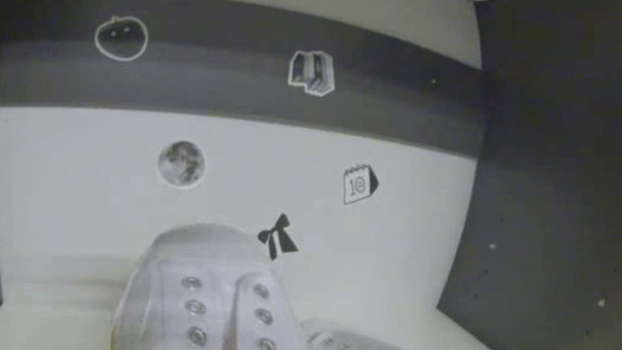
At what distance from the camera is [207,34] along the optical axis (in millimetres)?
310

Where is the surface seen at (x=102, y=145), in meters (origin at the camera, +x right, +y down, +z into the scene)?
(-0.170, -0.032, 0.288)

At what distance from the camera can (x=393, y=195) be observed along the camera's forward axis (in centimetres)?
43.1

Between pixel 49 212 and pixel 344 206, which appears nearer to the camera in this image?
pixel 49 212

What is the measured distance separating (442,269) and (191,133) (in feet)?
1.269

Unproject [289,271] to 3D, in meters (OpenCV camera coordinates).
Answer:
(-0.019, 0.112, 0.391)

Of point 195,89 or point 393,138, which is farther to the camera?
point 393,138

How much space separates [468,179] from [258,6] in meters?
0.341

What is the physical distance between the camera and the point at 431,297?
0.511 meters

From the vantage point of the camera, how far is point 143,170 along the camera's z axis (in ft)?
1.010

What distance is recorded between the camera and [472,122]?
46.6 centimetres

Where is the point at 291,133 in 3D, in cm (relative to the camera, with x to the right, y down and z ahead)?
(-1.7, -4.3, 36.1)

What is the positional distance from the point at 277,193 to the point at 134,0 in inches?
9.26

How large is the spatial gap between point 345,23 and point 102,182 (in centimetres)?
29.3

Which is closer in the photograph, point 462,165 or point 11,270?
point 11,270

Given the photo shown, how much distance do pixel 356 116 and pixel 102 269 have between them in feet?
0.979

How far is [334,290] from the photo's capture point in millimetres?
421

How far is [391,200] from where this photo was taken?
0.431m

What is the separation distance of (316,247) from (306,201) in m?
0.057

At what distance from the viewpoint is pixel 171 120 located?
310 millimetres

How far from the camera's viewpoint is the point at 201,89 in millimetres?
317
